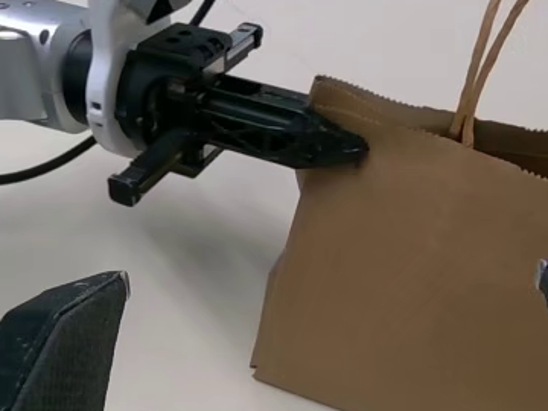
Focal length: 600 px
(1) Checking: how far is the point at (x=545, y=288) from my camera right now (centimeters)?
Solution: About 9.9 centimeters.
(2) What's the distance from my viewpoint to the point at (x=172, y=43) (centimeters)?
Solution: About 25.6 centimeters.
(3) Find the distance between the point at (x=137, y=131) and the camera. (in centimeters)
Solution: About 25.6 centimeters.
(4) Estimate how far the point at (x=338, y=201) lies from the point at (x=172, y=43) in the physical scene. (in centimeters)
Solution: About 9.7 centimeters.
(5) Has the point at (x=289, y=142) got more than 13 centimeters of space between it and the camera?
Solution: Yes.
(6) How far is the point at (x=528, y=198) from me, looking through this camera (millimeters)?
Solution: About 210 millimeters.
